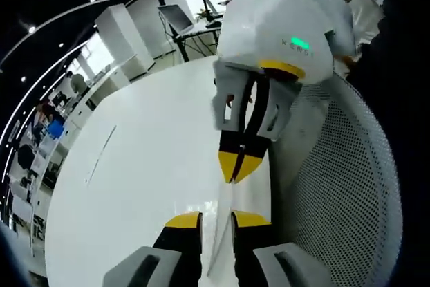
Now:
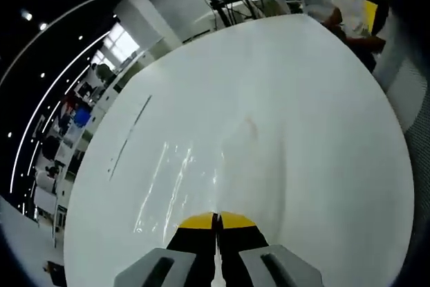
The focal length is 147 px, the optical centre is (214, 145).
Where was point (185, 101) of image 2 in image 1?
[135, 136]
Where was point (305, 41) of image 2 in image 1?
hidden
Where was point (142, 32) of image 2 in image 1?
[118, 46]
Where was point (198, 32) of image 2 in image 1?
[168, 50]
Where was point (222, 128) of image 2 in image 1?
[149, 157]
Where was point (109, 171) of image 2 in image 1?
[86, 182]
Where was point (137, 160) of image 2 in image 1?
[105, 174]
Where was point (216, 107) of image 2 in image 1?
[150, 143]
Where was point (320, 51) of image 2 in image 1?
hidden
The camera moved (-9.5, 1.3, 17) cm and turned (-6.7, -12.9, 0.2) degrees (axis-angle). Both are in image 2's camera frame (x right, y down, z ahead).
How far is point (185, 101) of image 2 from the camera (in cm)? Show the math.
In image 1: (135, 136)
Lens distortion: too large to triangulate
Depth by eye ≈ 30.9 cm
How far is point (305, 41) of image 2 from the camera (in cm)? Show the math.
In image 1: hidden, so can't triangulate
Depth by eye ≈ 24.1 cm
